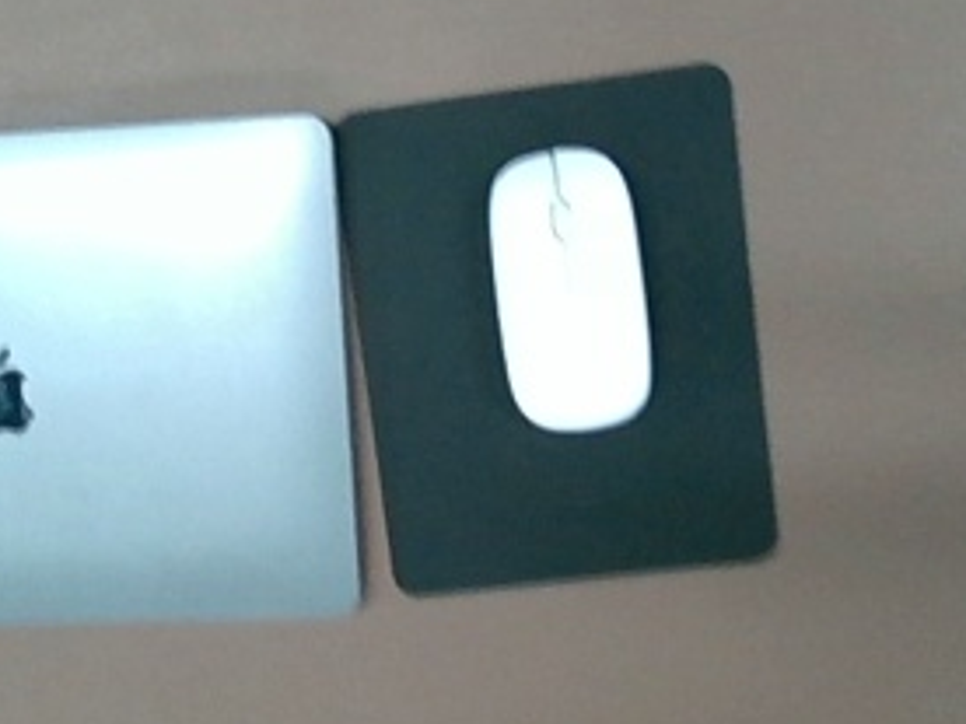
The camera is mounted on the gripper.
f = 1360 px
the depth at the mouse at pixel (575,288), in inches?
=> 21.7 inches
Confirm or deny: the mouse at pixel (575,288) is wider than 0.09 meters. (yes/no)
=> No
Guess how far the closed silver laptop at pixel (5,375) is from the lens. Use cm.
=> 57.6 centimeters
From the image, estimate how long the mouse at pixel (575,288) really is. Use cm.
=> 11.6 centimeters
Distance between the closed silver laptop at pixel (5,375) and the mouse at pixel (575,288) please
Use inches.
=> 9.6 inches
